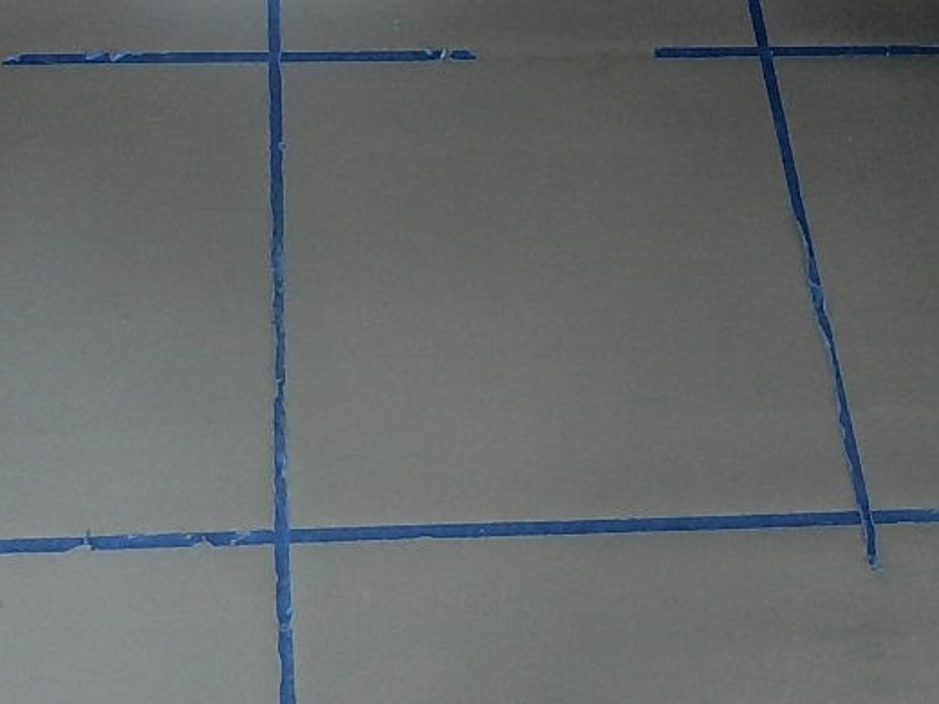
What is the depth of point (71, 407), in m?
0.863
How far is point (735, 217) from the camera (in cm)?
95.7
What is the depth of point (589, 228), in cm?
94.3
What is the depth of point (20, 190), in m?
0.933
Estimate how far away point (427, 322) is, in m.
0.905
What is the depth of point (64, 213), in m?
0.929
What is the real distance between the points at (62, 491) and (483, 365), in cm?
30.5
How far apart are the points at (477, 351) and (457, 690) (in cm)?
24.1
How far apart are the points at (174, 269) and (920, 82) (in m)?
0.620
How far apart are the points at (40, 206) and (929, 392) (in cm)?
66.3
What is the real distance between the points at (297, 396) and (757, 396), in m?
0.328
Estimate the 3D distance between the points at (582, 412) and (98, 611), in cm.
35.8
